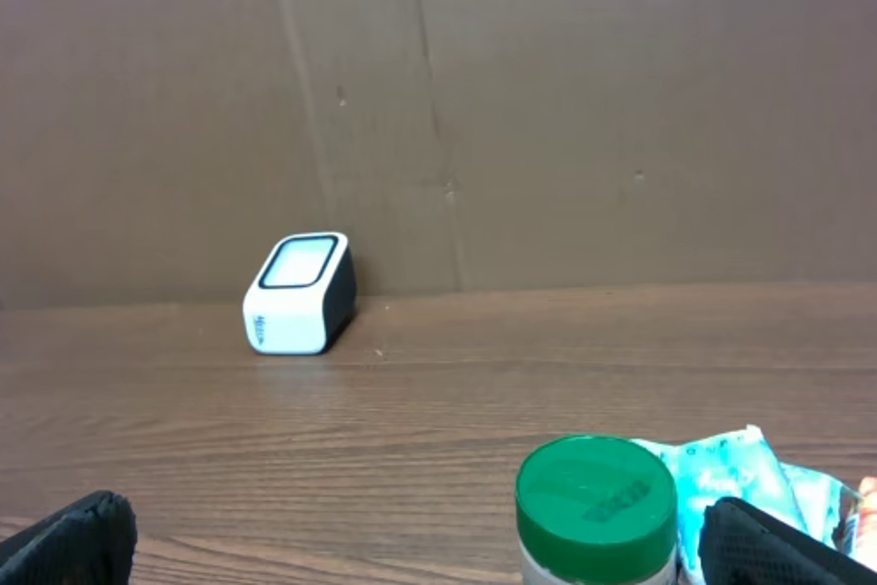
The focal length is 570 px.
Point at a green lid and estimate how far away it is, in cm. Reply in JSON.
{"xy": [597, 496], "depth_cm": 23.3}
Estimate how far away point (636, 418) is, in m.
0.401
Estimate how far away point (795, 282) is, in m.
0.541
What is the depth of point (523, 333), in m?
0.536
